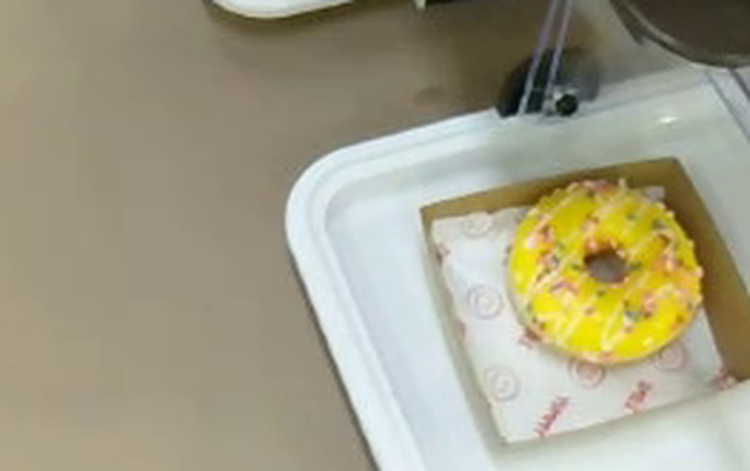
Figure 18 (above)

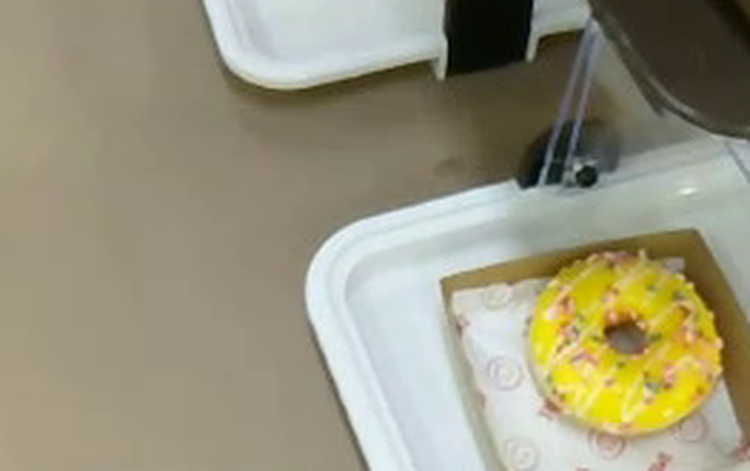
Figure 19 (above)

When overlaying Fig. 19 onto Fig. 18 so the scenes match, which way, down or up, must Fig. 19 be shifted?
Up.
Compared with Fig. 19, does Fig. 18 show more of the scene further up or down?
Down.
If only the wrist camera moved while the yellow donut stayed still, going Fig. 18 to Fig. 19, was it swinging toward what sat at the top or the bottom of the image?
The top.
